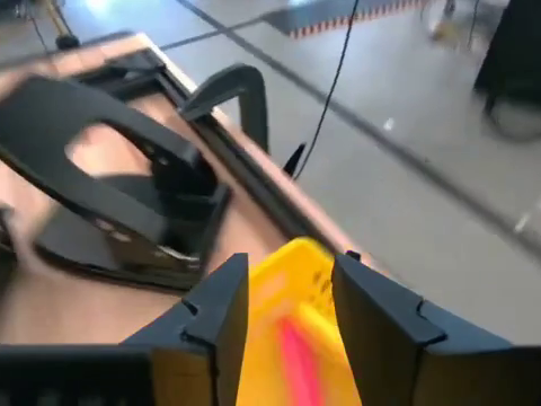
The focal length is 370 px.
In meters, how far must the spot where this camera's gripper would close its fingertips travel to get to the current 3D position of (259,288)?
0.100

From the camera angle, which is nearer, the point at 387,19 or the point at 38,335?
the point at 38,335

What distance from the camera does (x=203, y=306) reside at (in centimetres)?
7.1

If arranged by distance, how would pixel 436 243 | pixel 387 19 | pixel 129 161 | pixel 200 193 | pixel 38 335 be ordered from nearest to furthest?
pixel 38 335 → pixel 200 193 → pixel 129 161 → pixel 436 243 → pixel 387 19

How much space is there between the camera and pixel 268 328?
0.731 ft

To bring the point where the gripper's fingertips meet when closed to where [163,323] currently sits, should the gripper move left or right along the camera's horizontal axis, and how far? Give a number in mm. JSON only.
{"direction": "left", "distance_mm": 26}

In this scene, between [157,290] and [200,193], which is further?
[200,193]

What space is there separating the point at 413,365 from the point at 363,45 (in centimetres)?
266.6

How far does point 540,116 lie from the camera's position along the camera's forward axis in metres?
1.754

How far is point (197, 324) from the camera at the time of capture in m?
0.064

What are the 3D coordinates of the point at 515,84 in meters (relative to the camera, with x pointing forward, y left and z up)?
(1.689, -1.112, 0.540)

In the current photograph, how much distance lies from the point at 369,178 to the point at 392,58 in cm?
114.7

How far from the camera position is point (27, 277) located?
267 mm

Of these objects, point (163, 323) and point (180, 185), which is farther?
point (180, 185)

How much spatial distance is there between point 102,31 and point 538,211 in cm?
303.6

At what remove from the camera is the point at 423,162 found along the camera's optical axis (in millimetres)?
1602

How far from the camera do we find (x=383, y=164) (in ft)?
5.281

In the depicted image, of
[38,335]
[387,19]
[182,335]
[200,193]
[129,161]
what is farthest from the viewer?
[387,19]

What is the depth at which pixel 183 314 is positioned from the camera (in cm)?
6.8

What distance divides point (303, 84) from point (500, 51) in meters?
0.961

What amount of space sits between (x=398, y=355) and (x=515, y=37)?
2059 millimetres

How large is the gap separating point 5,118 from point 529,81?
202.9cm

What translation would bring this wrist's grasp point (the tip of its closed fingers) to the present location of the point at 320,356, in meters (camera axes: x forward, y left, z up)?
(0.102, -0.022, -0.070)

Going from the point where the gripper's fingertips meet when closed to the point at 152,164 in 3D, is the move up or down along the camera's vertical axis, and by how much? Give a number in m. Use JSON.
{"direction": "up", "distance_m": 0.049}

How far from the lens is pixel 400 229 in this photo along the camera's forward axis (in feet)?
4.452

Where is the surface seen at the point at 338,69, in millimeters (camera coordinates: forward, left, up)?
(2186, -402, 790)

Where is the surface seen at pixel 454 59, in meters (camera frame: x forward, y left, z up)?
(2.237, -1.110, 0.867)
